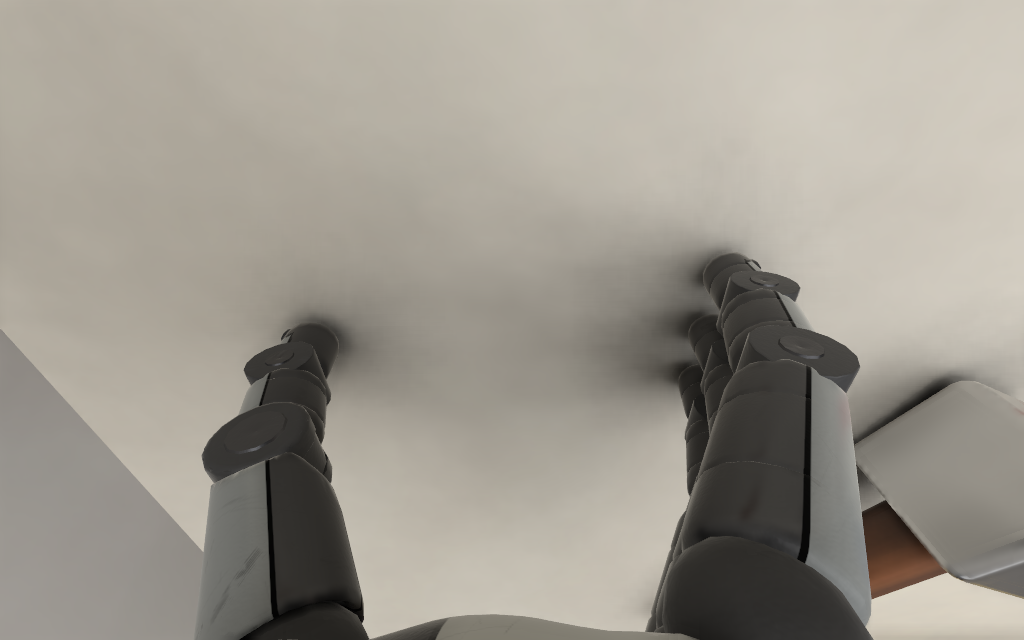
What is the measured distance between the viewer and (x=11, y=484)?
249mm

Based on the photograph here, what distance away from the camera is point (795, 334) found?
0.239ft

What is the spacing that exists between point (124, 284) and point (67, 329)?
3.9 centimetres

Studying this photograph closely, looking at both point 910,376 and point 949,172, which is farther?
point 910,376

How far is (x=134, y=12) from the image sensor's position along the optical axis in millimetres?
92

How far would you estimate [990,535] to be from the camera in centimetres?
12.0

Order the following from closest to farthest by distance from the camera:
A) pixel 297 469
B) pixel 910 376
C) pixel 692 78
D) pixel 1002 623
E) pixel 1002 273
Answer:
pixel 297 469 < pixel 692 78 < pixel 1002 273 < pixel 910 376 < pixel 1002 623

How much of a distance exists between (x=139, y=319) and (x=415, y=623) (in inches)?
11.02

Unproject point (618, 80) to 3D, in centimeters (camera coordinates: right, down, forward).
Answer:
(2.9, -6.5, 9.8)

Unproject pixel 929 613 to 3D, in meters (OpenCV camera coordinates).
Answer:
(0.296, 0.208, 0.255)

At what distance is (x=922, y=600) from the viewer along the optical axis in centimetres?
24.5

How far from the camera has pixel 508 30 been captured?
0.093 metres

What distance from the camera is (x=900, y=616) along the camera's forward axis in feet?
0.845

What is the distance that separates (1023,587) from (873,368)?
81mm

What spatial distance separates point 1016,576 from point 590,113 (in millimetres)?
205

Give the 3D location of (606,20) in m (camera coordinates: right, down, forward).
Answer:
(0.024, -0.076, 0.091)

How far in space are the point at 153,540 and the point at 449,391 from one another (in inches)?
15.99

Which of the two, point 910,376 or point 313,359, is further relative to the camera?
point 910,376

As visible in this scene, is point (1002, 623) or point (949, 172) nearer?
point (949, 172)

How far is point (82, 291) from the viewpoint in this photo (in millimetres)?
134

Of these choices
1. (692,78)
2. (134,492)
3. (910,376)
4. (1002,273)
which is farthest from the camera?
(134,492)

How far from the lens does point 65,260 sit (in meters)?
0.127

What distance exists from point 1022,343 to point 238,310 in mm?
302
